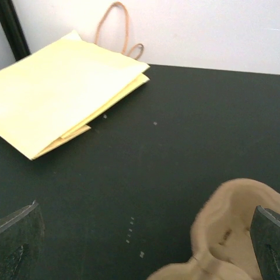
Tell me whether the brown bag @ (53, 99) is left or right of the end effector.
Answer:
left
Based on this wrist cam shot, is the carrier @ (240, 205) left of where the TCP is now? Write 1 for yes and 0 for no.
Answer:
0
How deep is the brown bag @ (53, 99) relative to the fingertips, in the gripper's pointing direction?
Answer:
28.3 centimeters
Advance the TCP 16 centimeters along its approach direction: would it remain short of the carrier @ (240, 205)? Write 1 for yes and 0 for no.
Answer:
0
